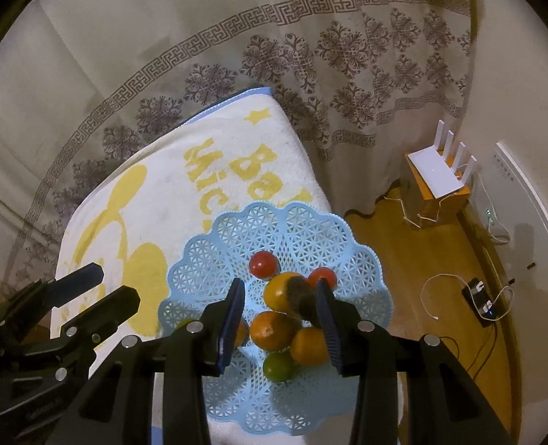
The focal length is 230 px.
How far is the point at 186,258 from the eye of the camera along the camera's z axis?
0.221m

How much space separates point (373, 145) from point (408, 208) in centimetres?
44.2

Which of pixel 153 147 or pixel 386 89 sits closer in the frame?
pixel 153 147

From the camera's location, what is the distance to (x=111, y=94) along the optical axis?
1.237 ft

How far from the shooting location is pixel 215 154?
13.95 inches

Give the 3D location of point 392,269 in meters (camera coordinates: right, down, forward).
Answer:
(0.491, 0.194, 0.819)

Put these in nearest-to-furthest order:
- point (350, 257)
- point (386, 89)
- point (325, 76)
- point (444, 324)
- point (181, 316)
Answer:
point (350, 257) → point (181, 316) → point (325, 76) → point (386, 89) → point (444, 324)

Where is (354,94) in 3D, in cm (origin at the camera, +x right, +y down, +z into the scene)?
(19.3, -31.3, 45.5)

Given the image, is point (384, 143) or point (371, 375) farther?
point (384, 143)

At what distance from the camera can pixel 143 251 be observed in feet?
1.094

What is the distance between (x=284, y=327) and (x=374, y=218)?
89.1 centimetres

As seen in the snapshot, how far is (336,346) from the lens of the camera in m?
0.073

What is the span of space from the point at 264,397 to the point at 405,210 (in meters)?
0.982

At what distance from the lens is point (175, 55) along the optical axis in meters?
0.370

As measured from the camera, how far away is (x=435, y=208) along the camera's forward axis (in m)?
0.687

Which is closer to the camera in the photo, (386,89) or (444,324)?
(386,89)

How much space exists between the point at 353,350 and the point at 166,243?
31.6 centimetres

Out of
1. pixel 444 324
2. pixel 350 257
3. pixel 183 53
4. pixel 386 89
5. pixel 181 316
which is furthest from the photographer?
pixel 444 324

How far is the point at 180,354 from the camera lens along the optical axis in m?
0.061

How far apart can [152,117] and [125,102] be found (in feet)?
0.301

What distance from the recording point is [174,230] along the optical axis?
0.322m

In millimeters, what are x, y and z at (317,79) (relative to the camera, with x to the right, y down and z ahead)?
(92, -310, 409)

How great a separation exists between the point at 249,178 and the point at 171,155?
0.747ft
